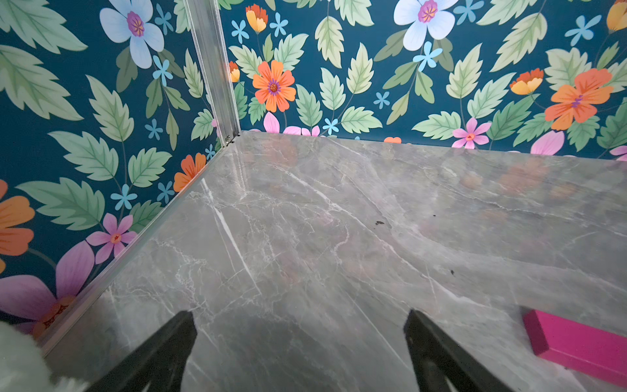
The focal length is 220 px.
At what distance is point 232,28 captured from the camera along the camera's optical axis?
0.384 m

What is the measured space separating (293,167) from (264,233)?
138 millimetres

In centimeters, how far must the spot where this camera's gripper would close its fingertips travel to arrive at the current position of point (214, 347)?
11.8

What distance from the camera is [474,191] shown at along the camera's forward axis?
0.304 meters

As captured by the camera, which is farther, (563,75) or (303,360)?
(563,75)

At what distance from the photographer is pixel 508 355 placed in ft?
0.536

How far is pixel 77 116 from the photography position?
0.230 meters

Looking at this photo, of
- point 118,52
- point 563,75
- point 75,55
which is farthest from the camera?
point 563,75

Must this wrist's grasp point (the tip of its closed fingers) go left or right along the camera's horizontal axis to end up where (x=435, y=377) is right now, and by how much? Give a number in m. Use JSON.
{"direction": "right", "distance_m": 0.048}

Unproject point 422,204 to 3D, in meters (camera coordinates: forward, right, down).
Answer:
(0.285, 0.152, 0.009)

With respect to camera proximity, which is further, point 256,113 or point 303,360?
point 256,113

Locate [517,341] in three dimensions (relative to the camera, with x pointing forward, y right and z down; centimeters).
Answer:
(17.0, 16.5, 10.5)

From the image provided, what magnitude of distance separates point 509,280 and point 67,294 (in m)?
0.452

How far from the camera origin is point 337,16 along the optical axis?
33.8 cm

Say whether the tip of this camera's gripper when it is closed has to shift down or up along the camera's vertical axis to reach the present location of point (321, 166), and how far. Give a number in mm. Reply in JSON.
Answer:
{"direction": "up", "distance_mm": 98}

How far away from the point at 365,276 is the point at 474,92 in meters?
0.334

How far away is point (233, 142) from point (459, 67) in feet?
1.311

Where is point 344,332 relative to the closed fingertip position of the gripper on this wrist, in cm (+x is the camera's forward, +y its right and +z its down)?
(8.1, 3.1, 5.1)

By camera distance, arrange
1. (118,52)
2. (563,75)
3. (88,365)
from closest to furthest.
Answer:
1. (88,365)
2. (118,52)
3. (563,75)

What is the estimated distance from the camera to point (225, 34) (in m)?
0.393

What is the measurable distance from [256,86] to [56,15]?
265 millimetres

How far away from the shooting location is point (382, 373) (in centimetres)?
15.6

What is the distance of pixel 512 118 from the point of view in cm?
35.0

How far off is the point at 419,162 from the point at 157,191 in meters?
0.418

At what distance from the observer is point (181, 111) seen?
0.361 meters

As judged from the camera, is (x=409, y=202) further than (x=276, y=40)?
No

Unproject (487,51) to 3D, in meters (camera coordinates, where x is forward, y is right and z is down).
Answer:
(0.315, 0.262, -0.196)
